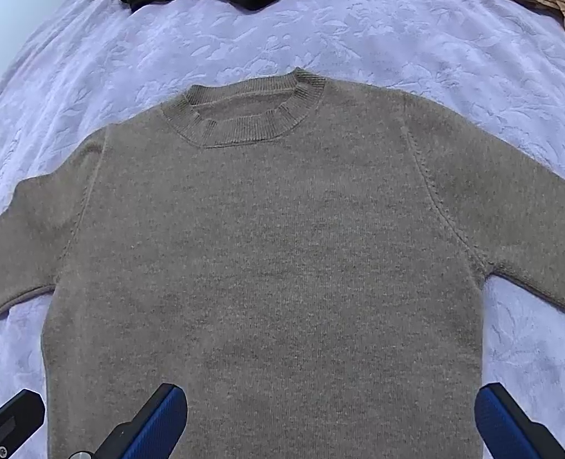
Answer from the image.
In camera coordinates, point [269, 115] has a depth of 34.9 cm.
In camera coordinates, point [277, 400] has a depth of 23.6 cm.
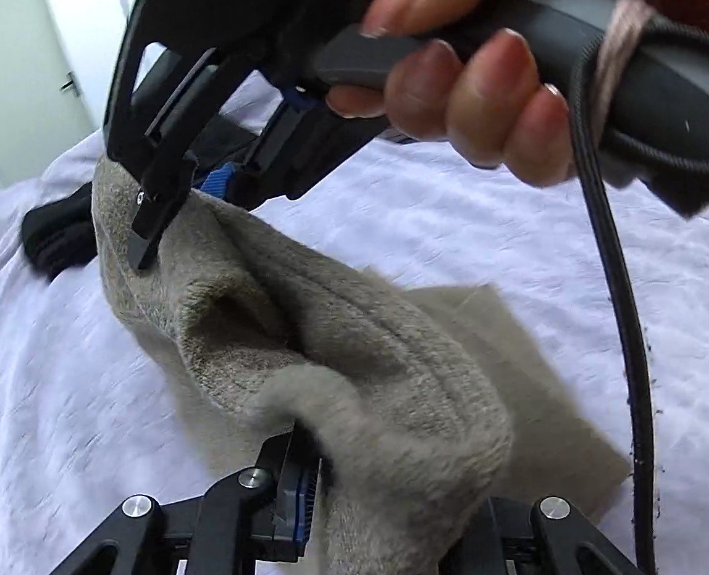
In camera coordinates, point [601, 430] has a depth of 23.3 cm.
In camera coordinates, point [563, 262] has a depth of 37.5 cm.
